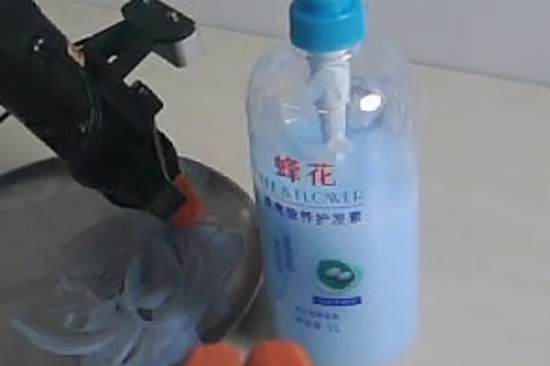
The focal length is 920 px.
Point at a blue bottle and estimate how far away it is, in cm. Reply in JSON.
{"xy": [329, 96], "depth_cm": 43.6}
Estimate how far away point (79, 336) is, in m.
0.573
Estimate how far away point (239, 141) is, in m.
0.728
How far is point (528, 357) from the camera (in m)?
0.521
